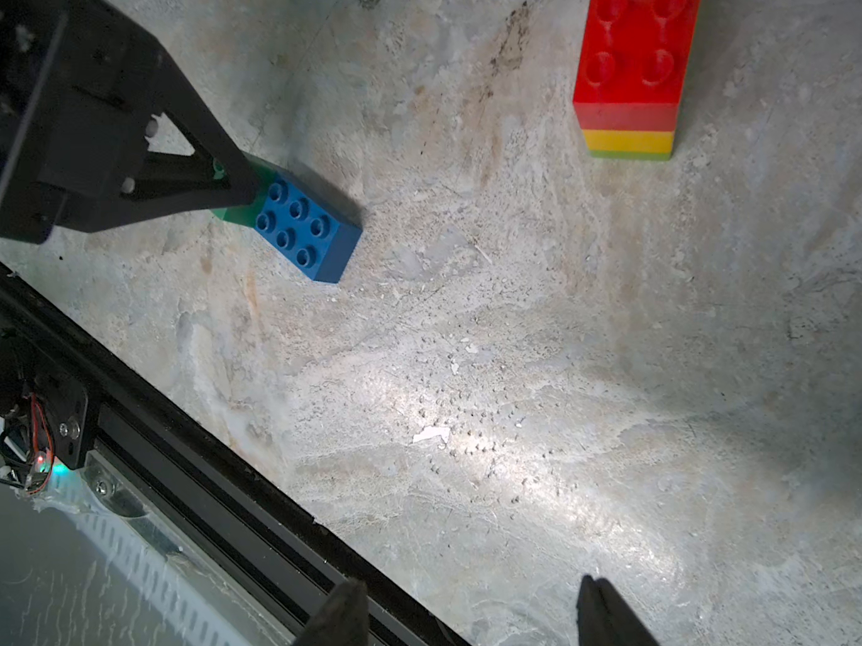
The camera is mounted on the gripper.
(1) Report the distance the black rail @ x=254, y=486 lies ahead of the fingertips along the gripper's heading.
A. 91.6 cm
B. 49.8 cm
C. 14.8 cm
D. 27.1 cm
Solution: C. 14.8 cm
(2) Along the approach axis only, how far from the fingertips to the blue brick @ x=306, y=228?
A. 22.5 cm
B. 10.7 cm
C. 32.8 cm
D. 15.5 cm
Solution: D. 15.5 cm
(3) In the wrist cam, what up/down offset separates the end effector's pointing axis from the blue brick @ x=306, y=228?
A. 4.9 cm down
B. 4.9 cm up
Solution: B. 4.9 cm up
(4) If you want to line up with the blue brick @ x=306, y=228, is it a left or a right move?
A. left
B. right
Solution: A. left
(5) Q: lateral offset of the black rail @ x=254, y=486 from the end effector's fingertips.
A. 13.4 cm to the right
B. 13.4 cm to the left
Solution: B. 13.4 cm to the left
